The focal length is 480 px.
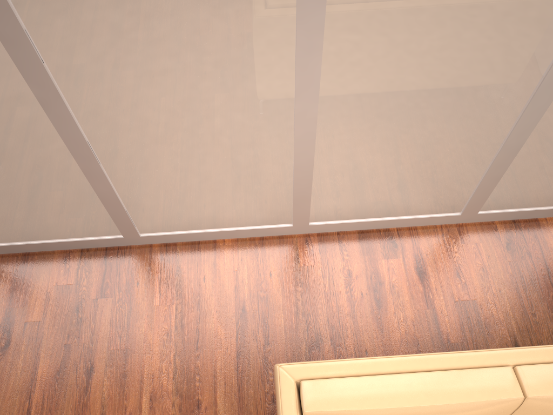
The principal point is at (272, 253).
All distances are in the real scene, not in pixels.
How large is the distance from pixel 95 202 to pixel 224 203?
2.24 feet

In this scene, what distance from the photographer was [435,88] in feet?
6.45

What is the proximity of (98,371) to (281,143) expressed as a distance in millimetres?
1588

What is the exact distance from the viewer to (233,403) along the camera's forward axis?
2.53m

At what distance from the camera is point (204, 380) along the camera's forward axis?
2.59 metres

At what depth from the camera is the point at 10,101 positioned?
1885mm

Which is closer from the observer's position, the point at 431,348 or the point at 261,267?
the point at 431,348

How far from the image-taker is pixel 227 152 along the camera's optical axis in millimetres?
2239

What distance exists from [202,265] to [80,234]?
29.0 inches

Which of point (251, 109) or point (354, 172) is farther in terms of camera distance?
point (354, 172)

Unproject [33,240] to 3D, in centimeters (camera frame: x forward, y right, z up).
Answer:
(285, -143, 8)

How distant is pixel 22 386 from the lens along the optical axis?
260cm

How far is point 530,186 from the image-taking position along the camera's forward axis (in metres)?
2.65

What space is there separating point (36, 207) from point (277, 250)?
1370mm

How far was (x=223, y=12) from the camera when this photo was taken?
1.60 m

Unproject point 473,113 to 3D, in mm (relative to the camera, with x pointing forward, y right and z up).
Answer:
(2110, 887, 620)

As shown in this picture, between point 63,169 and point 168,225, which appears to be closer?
point 63,169

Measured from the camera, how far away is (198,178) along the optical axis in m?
2.41

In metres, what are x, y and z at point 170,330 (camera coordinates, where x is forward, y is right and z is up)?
(2.72, -0.59, -0.44)

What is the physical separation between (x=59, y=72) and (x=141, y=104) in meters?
0.31

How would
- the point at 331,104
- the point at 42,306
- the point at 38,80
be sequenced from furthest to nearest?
the point at 42,306 → the point at 331,104 → the point at 38,80

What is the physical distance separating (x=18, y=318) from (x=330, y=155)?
202 centimetres

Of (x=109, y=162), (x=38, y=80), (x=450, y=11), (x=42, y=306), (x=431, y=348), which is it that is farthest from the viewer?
(x=42, y=306)
